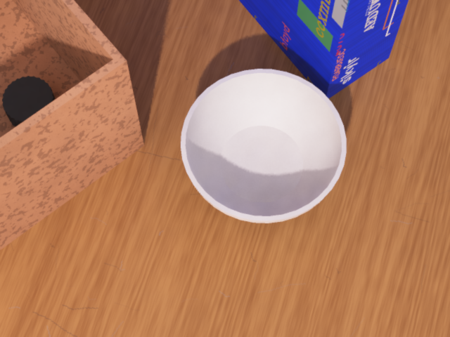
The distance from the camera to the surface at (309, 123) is 61.5 centimeters.
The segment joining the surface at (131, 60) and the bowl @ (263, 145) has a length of 11.4 centimeters.
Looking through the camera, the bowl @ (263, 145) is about 62.1 centimeters away.
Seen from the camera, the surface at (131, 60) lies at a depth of 65.0 centimeters.
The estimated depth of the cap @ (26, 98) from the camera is 61.6 centimeters.
